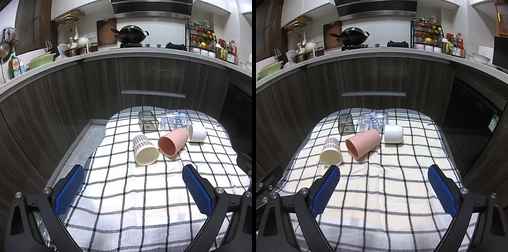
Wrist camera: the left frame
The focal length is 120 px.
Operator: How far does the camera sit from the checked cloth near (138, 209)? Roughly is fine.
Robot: 9 inches
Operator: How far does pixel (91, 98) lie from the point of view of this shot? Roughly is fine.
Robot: 48 inches
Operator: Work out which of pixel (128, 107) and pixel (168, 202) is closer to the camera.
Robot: pixel (168, 202)
